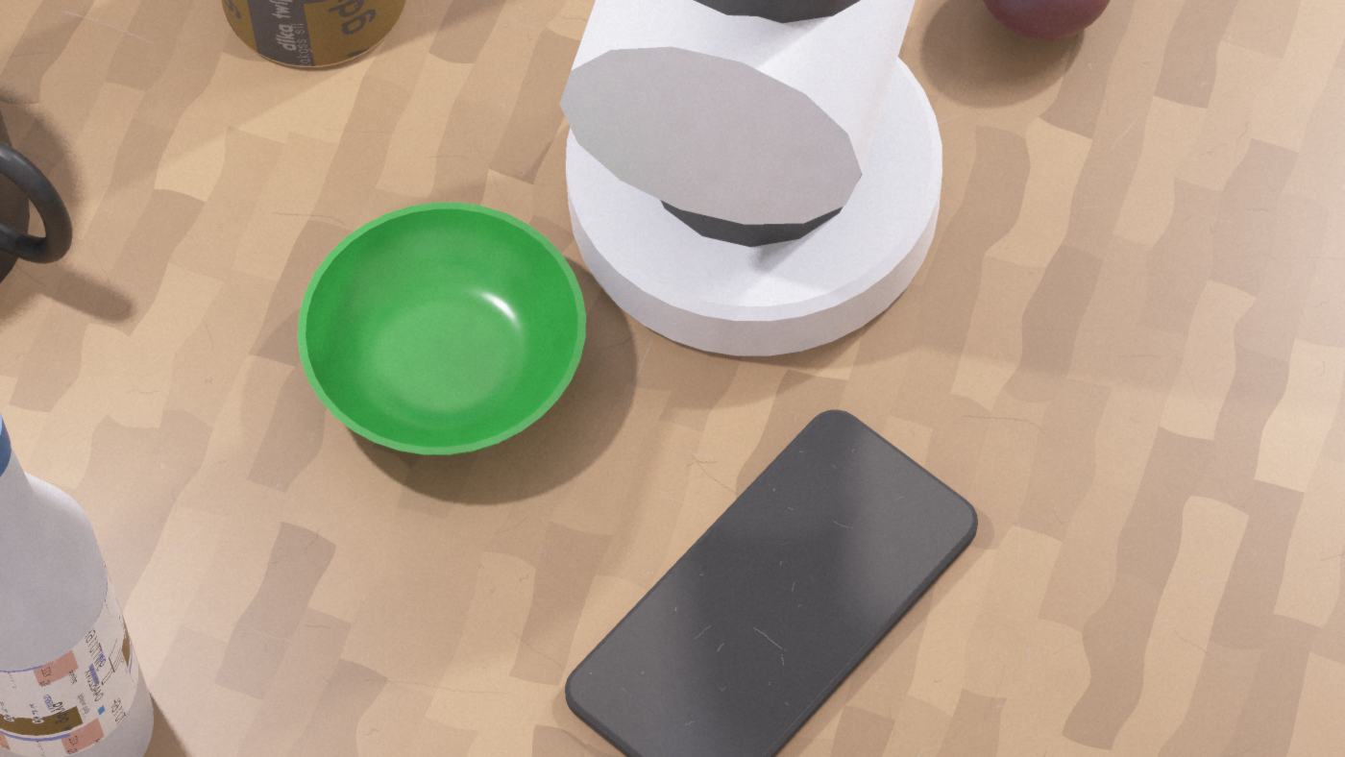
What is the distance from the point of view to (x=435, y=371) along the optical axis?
143.0cm

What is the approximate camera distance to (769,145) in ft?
4.315

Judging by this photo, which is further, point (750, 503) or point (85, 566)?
point (750, 503)

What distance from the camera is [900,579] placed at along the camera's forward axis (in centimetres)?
138.2

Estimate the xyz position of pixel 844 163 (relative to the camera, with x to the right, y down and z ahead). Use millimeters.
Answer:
(59, -74, 1312)

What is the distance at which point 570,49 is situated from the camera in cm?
150.2

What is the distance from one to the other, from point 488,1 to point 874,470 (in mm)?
260

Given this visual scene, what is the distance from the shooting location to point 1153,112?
4.868 ft

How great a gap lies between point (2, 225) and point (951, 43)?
37.5cm

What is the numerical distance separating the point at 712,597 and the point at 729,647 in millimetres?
21

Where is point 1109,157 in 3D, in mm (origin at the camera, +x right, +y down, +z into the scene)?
(169, -86, 1474)

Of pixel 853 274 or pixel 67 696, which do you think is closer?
pixel 67 696

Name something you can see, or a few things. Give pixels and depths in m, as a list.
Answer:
- bowl [441, 329]: 1.439 m

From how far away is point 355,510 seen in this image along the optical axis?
1.408 meters

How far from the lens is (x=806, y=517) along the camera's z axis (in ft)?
4.574

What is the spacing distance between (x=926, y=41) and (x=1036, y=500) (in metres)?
0.204

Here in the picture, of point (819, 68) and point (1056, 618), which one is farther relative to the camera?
point (1056, 618)

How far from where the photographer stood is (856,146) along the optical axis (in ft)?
4.280
